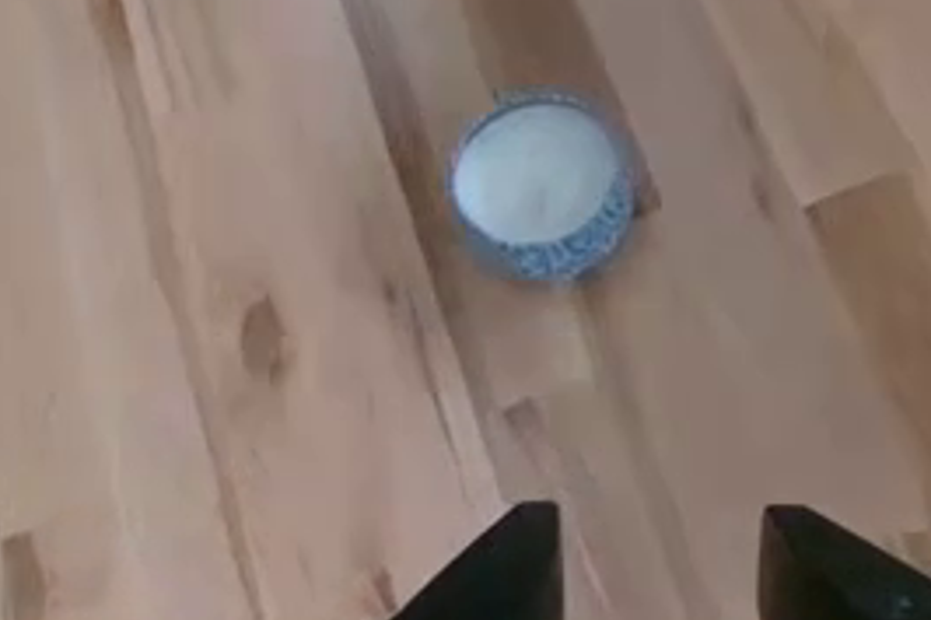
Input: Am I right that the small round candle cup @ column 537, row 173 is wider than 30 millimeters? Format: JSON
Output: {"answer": true}
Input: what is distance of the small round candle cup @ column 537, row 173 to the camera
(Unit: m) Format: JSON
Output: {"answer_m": 0.387}
